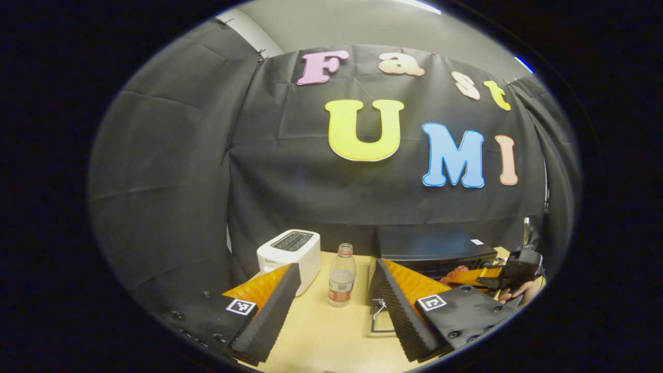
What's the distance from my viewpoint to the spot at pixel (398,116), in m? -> It's 0.623 m away.
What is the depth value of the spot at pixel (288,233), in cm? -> Roughly 52.7 cm.
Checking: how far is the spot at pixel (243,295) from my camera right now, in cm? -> It's about 7.7 cm away.
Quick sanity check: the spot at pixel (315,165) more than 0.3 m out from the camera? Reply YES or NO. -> YES
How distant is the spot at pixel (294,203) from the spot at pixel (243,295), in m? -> They're about 0.650 m apart.
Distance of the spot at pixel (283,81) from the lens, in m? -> About 0.730 m from the camera.
